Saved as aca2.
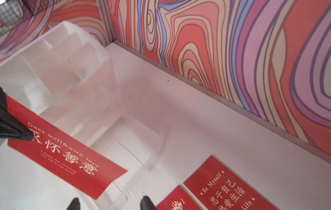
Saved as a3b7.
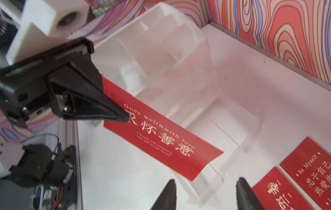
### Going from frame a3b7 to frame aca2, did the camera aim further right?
yes

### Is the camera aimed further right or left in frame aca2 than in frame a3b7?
right

